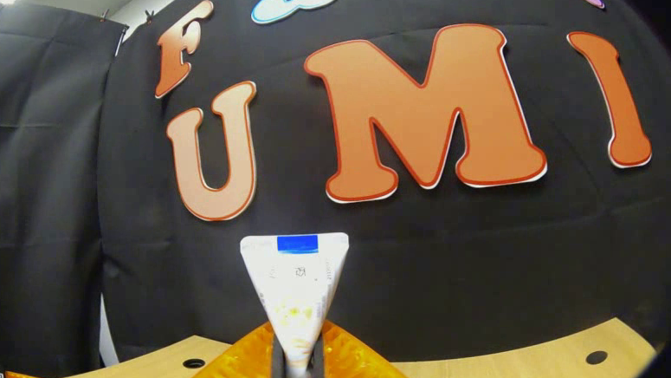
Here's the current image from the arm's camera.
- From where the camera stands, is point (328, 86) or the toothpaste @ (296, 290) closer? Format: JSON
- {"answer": "toothpaste @ (296, 290)"}
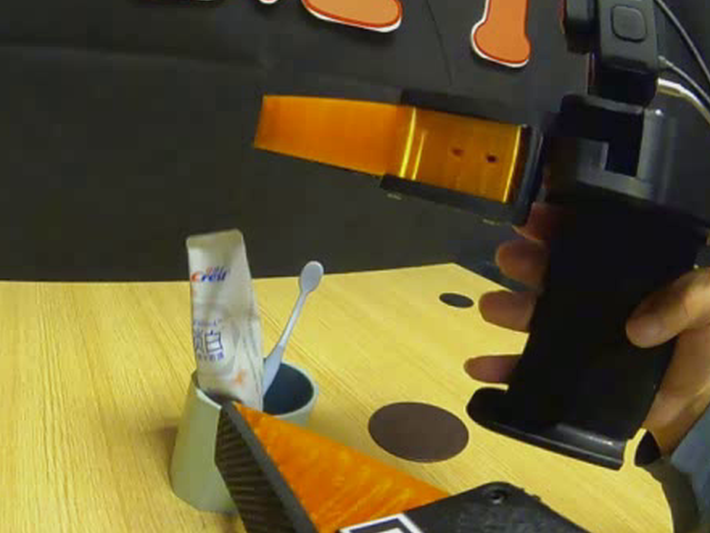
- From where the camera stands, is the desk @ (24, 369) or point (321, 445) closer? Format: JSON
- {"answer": "point (321, 445)"}
